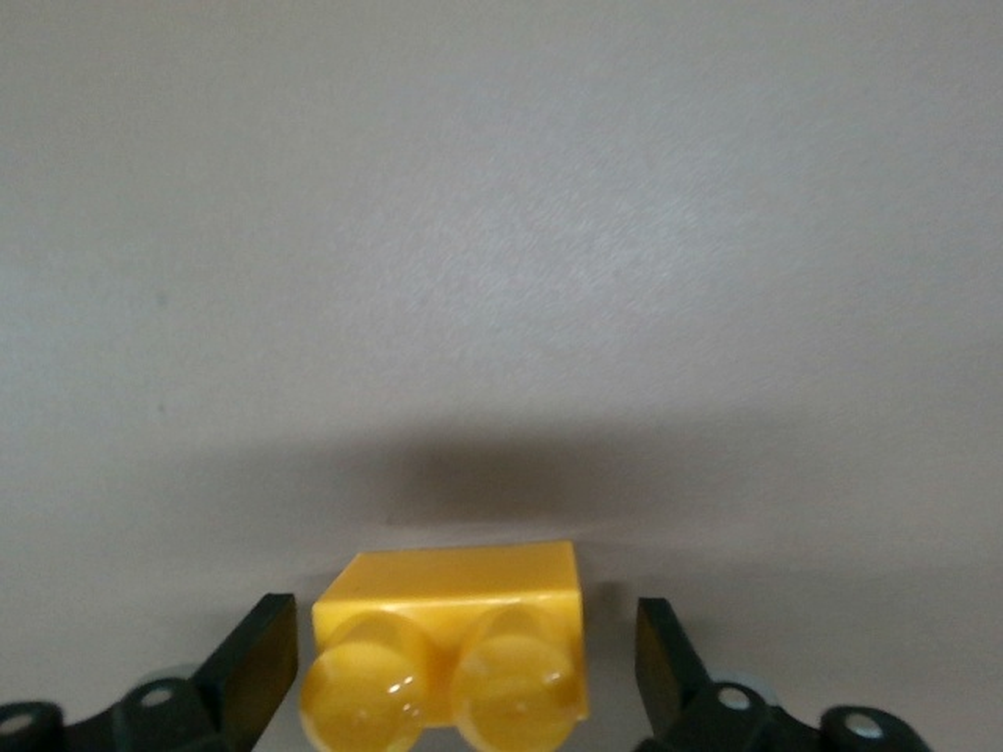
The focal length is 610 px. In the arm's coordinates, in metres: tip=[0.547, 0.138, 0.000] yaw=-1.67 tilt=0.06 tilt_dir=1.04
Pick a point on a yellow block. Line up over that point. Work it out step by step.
Yellow block: pixel (461, 638)
Where the gripper would land: (468, 612)
Gap right in the image ~ 0.002 m
Gap up in the image ~ 0.007 m (measured parallel to the ground, though from here the point appears below the landing spot)
Image right, in the arm's axes = (cos(yaw), sin(yaw)) = (cos(-1.67), sin(-1.67)) = (-0.099, -0.995)
Image up, in the arm's axes = (-sin(yaw), cos(yaw)) = (0.995, -0.099)
Move = gap right * image right + gap up * image up = 0.002 * (-0.099, -0.995) + 0.007 * (0.995, -0.099) = (0.007, -0.003) m
New position = tip + move = (0.547, 0.138) + (0.007, -0.003) = (0.554, 0.135) m
Length of the move = sqrt(0.007**2 + (-0.003)**2) = 0.008 m
Lined up already (within 0.02 m)? 0.008 < 0.02, so yes
